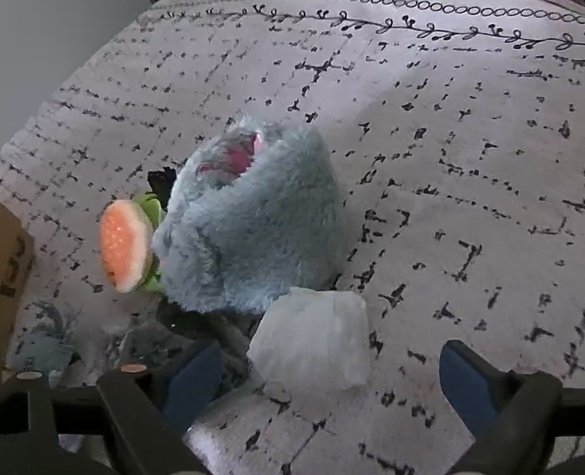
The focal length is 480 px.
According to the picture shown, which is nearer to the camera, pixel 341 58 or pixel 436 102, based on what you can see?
pixel 436 102

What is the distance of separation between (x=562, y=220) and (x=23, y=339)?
315mm

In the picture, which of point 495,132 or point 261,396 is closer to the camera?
point 261,396

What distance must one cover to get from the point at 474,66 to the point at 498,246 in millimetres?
142

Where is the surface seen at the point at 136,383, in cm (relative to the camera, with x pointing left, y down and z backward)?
(3.1, 2.9, -8.9)

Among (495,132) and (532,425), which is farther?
(495,132)

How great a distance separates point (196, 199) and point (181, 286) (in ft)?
0.13

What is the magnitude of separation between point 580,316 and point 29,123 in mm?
538

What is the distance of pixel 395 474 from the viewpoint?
0.16 metres

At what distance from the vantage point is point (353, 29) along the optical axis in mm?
355

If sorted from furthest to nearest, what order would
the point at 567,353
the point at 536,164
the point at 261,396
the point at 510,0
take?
the point at 510,0
the point at 536,164
the point at 261,396
the point at 567,353

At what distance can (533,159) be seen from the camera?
22.8cm

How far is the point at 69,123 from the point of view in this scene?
43.8 centimetres

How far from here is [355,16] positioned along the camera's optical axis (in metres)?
0.36

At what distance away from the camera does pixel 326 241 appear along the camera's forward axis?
0.21 metres

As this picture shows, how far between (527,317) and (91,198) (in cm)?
31.8

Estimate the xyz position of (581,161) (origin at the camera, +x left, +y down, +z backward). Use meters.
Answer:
(-0.151, -0.040, -0.217)

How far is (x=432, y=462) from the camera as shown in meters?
0.16

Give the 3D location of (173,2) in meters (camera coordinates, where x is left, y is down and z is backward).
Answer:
(0.156, -0.296, -0.543)

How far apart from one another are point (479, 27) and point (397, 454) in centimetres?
29.5

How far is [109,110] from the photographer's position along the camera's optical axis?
42.4 centimetres

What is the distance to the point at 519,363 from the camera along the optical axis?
166 millimetres

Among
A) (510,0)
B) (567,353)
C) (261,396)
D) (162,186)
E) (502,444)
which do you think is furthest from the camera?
(510,0)
